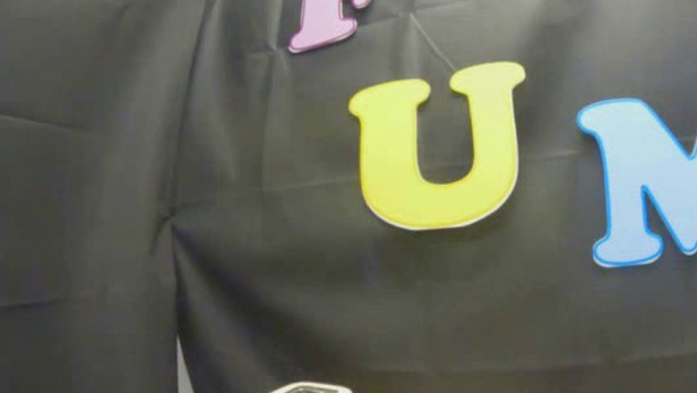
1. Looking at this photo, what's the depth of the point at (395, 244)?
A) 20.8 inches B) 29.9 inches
B) 29.9 inches
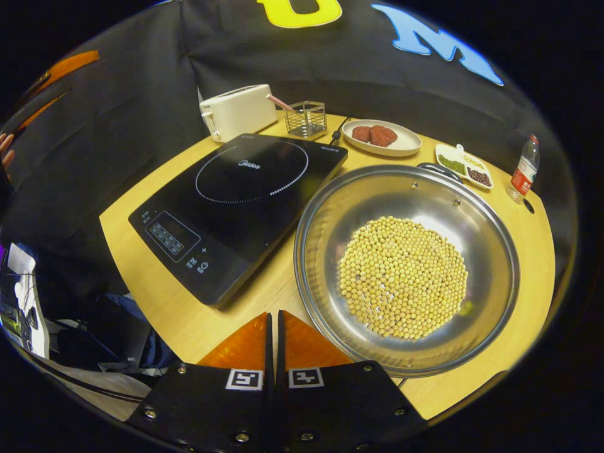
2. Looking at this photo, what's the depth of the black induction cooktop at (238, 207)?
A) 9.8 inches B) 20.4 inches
A) 9.8 inches
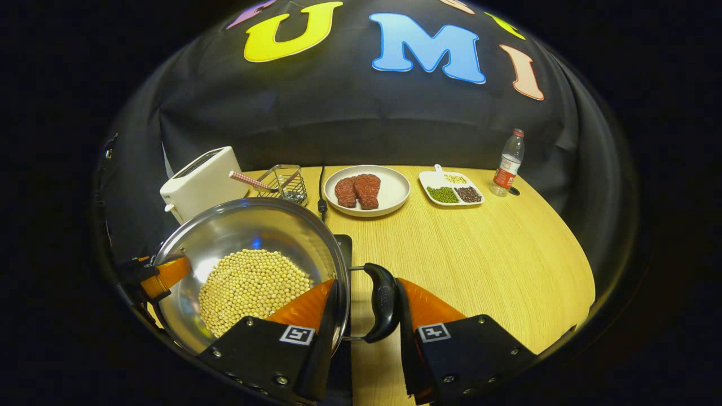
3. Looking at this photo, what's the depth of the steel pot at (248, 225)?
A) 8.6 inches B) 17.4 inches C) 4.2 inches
A) 8.6 inches
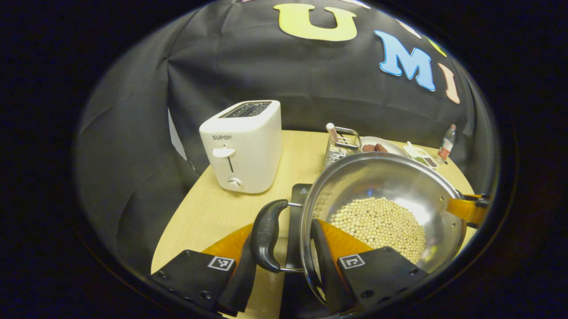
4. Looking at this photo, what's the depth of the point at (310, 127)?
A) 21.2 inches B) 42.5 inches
A) 21.2 inches
